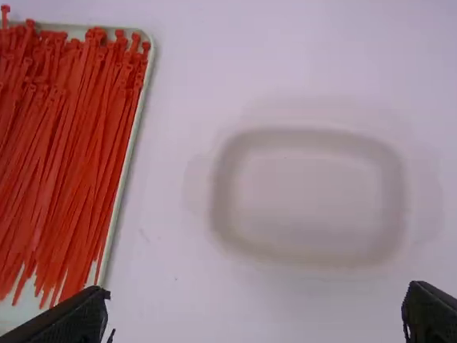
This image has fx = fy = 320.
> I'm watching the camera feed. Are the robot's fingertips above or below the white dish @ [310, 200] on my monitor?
In the 2D image, the robot's fingertips are below the white dish @ [310, 200].
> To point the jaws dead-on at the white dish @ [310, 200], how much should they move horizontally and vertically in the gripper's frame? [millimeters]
The gripper should go 56 millimeters to the right and 84 millimeters down.
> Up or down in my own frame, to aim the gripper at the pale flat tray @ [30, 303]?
The gripper should go down.
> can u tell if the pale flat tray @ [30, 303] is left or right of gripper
left
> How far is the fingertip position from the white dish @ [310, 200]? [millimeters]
242 millimeters from the fingertips.
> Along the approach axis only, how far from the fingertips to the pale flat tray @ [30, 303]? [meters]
Roughly 0.178 meters ahead of the tips.
